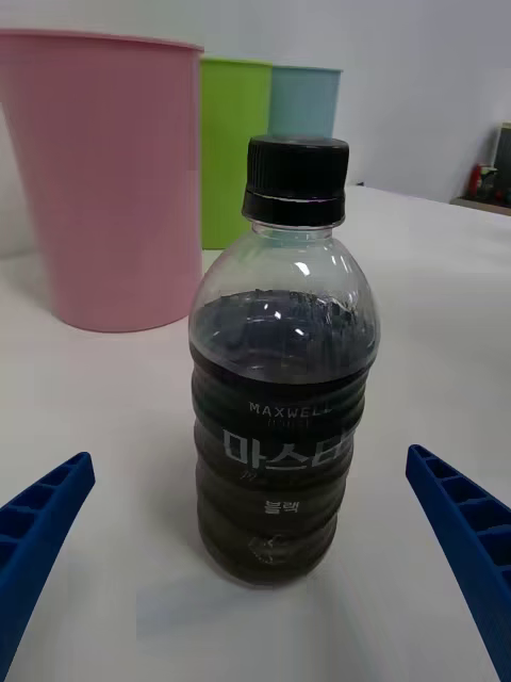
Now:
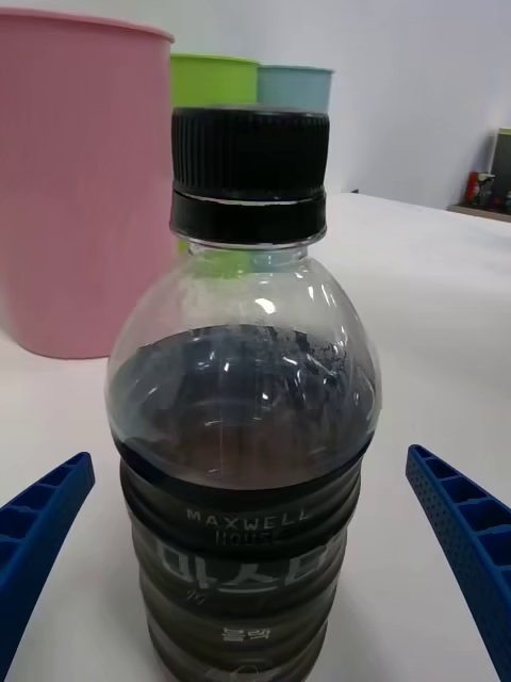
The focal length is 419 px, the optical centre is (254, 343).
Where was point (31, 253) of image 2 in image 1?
[79, 237]
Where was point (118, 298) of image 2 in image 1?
[152, 279]
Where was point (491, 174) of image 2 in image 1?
[494, 167]
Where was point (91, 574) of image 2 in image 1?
[147, 494]
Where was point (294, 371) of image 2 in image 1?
[323, 308]
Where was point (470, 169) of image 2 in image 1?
[473, 163]
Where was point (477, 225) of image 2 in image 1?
[476, 217]
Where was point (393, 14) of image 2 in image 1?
[399, 12]
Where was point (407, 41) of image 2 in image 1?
[412, 38]
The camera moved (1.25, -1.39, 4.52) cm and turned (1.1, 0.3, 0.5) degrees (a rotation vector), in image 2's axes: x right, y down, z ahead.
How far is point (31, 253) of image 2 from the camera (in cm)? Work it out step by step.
In image 1: (79, 237)
Lens distortion: small
Corrected for the turn = (79, 237) rotated by (-1.1, -0.3, -0.5) degrees = (76, 247)
Disparity in x = 76 - 31 = 45 px
Pixels from centre = 76 - 254 = -178 px
Depth = (focal length * move right - pixels from centre * move ahead) / disparity = (419 * 1.25 - (-178) * 4.52) / 45 = (523.75 - (-804.56)) / 45 = 1328.31 / 45 = 29.5 cm
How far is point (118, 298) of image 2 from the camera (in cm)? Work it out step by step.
In image 1: (152, 279)
Lens distortion: small
Corrected for the turn = (152, 279) rotated by (-1.1, -0.3, -0.5) degrees = (149, 288)
Disparity in x = 149 - 118 = 31 px
Pixels from centre = 149 - 254 = -105 px
Depth = (focal length * move right - pixels from centre * move ahead) / disparity = (419 * 1.25 - (-105) * 4.52) / 31 = (523.75 - (-474.6)) / 31 = 998.35 / 31 = 32.2 cm
